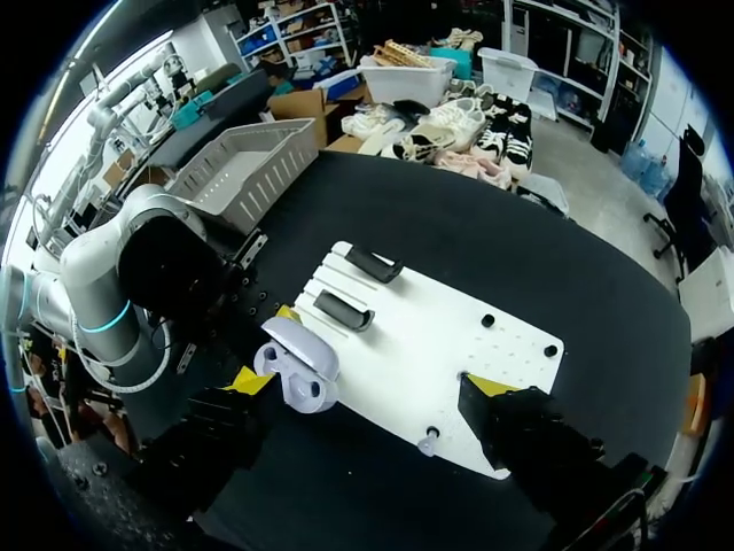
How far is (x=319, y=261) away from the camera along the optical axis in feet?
1.001

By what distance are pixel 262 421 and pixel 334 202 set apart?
32.8 centimetres

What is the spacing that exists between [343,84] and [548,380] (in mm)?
2263

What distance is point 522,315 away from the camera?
0.752ft

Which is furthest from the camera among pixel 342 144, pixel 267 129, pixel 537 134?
pixel 537 134

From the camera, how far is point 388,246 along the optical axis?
0.296 meters

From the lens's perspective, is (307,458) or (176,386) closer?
(307,458)

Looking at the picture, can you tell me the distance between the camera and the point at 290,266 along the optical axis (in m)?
0.310

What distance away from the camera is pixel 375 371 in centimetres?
22.8

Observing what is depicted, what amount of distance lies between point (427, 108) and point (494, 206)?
606 millimetres

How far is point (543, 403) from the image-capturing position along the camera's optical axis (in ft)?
0.189

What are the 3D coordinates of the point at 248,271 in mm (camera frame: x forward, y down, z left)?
(165, -13, 93)

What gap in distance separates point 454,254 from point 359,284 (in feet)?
0.388

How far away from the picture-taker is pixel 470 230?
286 millimetres

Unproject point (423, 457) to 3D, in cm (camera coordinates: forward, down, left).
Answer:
(19.0, 16.5, -5.0)

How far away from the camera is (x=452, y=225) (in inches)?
11.52

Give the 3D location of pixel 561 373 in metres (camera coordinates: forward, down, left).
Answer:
(0.192, 0.093, -0.207)

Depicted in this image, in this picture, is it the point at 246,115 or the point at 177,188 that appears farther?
the point at 246,115

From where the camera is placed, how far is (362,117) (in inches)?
30.90

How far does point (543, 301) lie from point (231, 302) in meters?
0.308

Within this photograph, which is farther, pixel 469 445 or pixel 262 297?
pixel 469 445

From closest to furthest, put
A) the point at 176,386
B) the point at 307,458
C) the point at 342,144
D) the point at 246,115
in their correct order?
the point at 307,458 < the point at 176,386 < the point at 342,144 < the point at 246,115

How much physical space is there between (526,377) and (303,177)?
448 millimetres
